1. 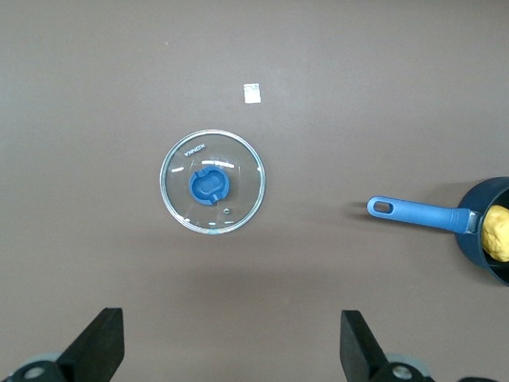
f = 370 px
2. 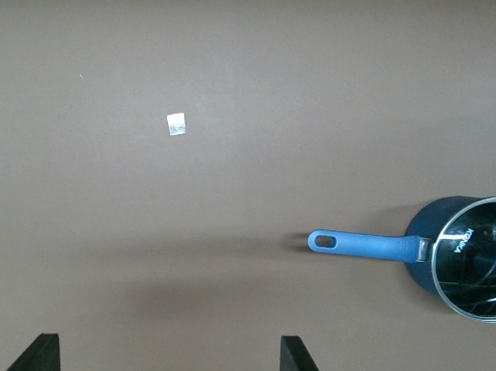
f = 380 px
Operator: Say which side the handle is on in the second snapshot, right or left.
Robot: right
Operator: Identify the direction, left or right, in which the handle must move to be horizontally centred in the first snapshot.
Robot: left
